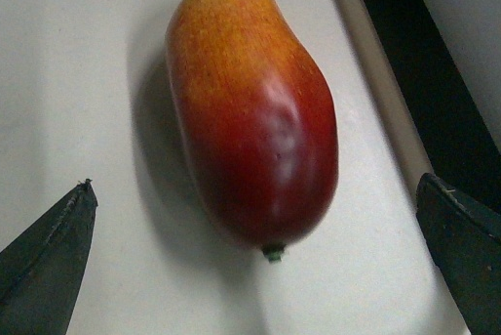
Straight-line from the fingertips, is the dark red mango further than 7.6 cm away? no
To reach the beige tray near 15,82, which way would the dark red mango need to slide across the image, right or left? left
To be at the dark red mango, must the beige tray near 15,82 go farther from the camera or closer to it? closer
